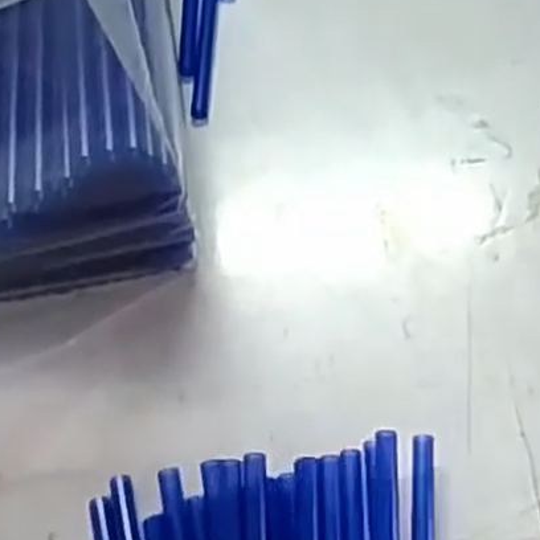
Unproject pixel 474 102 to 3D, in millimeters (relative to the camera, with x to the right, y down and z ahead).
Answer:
(103, -84, 460)

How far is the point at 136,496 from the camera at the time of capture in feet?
1.231

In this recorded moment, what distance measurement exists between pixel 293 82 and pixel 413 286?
13.2cm

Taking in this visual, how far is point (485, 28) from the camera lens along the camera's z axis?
483 millimetres

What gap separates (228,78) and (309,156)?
0.065 meters

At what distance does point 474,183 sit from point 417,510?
16.1 centimetres

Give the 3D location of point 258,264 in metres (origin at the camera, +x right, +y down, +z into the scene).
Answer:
(-0.005, -0.003, 0.426)

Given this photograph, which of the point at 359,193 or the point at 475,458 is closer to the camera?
the point at 475,458

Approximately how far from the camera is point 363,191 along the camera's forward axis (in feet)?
1.441

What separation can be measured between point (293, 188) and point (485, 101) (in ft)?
0.354

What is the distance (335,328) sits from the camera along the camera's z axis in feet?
1.337

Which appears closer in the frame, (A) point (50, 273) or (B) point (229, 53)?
(A) point (50, 273)

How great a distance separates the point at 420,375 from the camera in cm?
39.2

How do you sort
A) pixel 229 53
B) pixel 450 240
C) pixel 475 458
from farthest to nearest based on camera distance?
1. pixel 229 53
2. pixel 450 240
3. pixel 475 458

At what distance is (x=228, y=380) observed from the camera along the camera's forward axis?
40.1 cm

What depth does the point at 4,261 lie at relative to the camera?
1.309 ft

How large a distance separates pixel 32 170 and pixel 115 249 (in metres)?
0.053

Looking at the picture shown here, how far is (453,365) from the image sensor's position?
392mm

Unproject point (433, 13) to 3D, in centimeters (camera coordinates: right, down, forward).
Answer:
(8.8, -13.8, 49.1)

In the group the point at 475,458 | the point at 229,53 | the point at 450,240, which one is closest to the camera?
the point at 475,458

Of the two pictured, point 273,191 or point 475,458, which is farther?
point 273,191

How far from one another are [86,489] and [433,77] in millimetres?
256

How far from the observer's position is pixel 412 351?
1.305 ft
